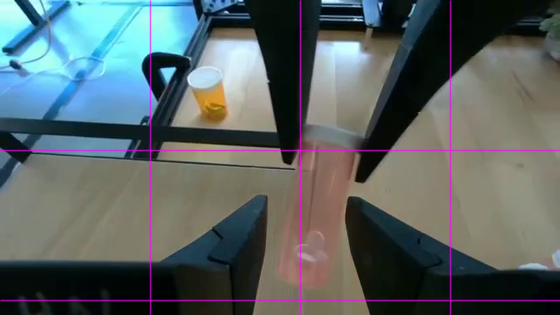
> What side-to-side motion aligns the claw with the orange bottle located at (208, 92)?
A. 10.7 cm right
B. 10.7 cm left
B
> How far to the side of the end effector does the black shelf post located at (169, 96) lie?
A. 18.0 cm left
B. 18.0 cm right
A
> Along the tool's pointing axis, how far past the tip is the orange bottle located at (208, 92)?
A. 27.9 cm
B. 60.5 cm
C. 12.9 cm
A
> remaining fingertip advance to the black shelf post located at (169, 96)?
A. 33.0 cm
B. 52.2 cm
A
